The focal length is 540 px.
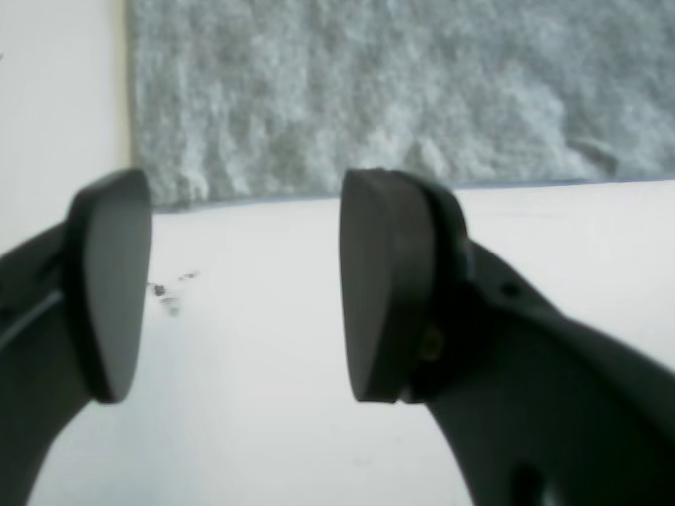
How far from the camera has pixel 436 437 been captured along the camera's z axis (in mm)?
177

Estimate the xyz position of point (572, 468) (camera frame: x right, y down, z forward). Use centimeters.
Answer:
(2.8, 2.6, 7.1)

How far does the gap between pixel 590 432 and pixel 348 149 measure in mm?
143

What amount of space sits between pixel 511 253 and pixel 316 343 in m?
0.072

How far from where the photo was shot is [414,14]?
0.684 feet

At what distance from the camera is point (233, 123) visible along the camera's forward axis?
0.198 metres

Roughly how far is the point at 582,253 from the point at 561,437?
0.429ft

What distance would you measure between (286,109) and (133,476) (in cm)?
13.9

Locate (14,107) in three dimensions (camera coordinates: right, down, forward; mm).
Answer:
(-130, -59, 200)

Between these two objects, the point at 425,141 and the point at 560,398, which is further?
the point at 425,141

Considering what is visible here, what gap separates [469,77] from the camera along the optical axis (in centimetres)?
20.3

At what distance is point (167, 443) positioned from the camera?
0.174 metres

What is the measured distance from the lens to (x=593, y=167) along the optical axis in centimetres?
19.5

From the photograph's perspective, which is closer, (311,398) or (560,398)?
(560,398)

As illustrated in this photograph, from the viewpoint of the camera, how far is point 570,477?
0.071 m

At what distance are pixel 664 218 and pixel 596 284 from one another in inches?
1.26

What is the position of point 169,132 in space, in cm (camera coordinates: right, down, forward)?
(-6.3, -4.5, 19.5)

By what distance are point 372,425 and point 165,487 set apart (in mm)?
70

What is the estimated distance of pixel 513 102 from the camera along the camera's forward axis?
0.201m

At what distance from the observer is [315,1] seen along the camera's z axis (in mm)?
210

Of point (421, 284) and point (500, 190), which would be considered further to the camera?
point (500, 190)
